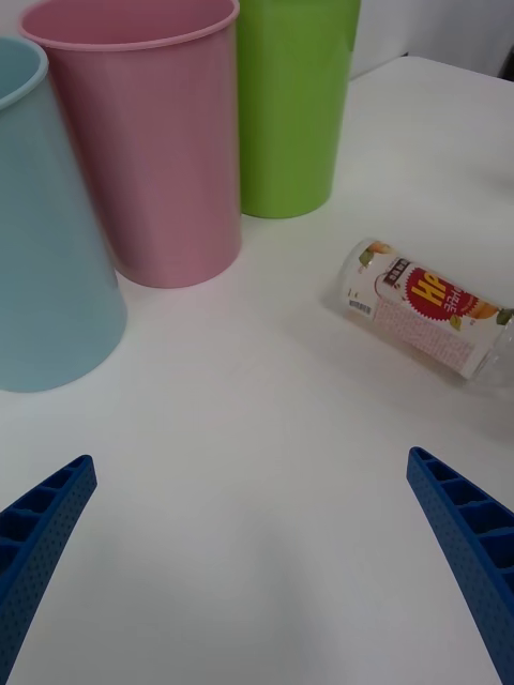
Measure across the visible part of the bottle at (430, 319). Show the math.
Real size ≈ 5.9 cm
Endpoints: (416, 347), (450, 282)
Size in the image = sqrt((450 - 416)^2 + (347 - 282)^2) = 73 px
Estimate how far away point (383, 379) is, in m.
0.356
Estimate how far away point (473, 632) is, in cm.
25.5
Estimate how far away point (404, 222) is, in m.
0.472
